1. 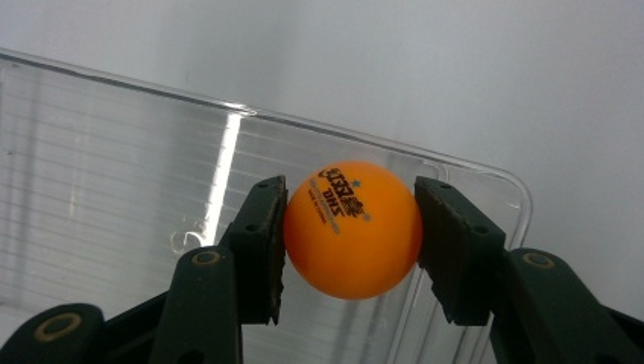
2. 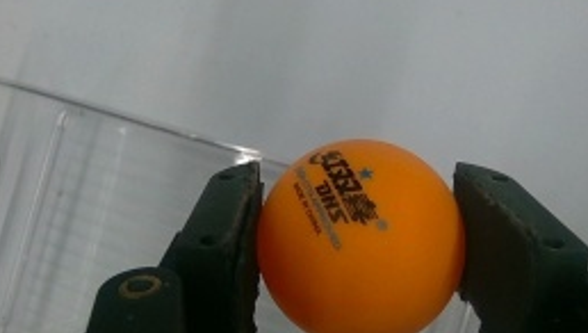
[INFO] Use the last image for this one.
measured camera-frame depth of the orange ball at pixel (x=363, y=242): 7.3 centimeters
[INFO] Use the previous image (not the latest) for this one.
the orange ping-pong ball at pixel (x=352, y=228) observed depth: 7.1 centimeters
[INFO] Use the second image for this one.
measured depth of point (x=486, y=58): 24.5 centimeters
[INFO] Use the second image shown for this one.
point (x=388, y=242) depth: 7.3 centimeters
